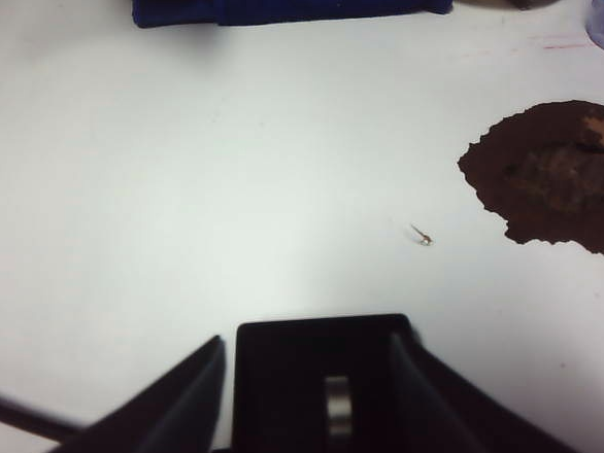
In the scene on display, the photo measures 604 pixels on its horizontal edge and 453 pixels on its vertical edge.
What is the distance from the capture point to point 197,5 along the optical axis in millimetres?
285

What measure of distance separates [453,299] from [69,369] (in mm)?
125

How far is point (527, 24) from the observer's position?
26.8cm

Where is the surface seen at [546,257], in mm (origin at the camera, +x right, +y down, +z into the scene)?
(87, 11, 168)

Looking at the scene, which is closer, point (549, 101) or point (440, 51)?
point (549, 101)

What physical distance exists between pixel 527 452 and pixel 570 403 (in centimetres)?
9.2

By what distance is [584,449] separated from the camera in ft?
0.423

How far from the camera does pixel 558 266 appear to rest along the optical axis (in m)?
0.166

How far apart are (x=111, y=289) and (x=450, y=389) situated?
0.402 feet

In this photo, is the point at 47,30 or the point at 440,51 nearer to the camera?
the point at 440,51

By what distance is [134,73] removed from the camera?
24.9cm

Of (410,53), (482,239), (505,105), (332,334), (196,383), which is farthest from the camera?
(410,53)

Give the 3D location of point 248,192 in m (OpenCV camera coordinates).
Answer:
(-0.022, -0.014, 0.190)

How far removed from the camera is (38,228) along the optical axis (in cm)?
18.2

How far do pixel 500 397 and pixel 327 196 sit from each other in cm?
9.3

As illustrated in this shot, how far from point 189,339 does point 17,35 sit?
239 mm

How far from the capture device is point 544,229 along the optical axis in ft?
0.579

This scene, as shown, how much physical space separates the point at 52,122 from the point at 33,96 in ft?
0.092

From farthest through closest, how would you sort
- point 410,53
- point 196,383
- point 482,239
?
point 410,53 → point 482,239 → point 196,383

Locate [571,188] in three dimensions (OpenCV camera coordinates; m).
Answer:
(0.108, -0.015, 0.189)

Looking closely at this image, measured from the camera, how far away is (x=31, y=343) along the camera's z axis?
15.0cm

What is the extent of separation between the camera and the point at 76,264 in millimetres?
170

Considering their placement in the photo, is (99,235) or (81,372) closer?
(81,372)
